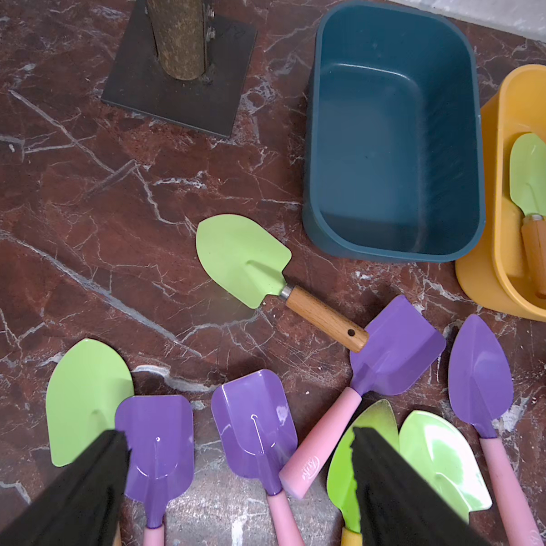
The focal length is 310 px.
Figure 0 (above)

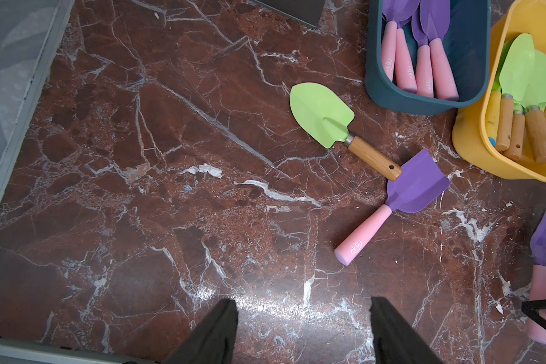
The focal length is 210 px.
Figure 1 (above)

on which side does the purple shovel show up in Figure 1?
right
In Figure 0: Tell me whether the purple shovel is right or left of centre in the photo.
left
